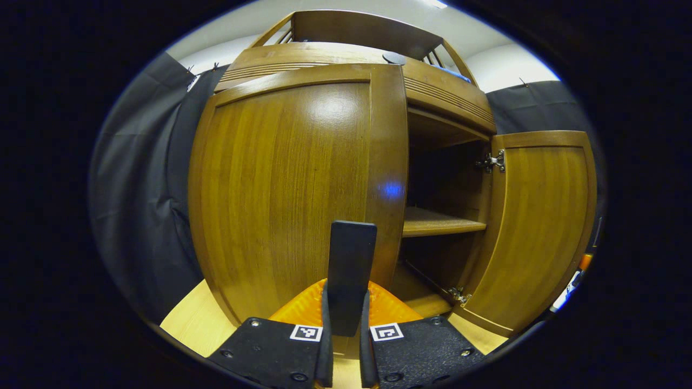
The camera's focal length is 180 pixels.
What distance separates the surface at (258, 175) from the camera in mm?
about 171 mm
Next, the distance between the surface at (323, 192) and the surface at (273, 270). Answer in mm.
about 126 mm
Now determine: the surface at (413, 259) or the surface at (273, 270), which is farther from the camera?
the surface at (413, 259)
Measure the straight-line distance from the surface at (483, 175) to the surface at (319, 180). Answer in mm.
about 355 mm
Say how far the surface at (413, 259) is from the surface at (464, 277). Answer in mm.
about 289 mm
depth of the surface at (483, 175)
Answer in mm.
about 291 mm
Does the gap between the lens and the surface at (464, 277) exceed 200 mm? True or false?
true
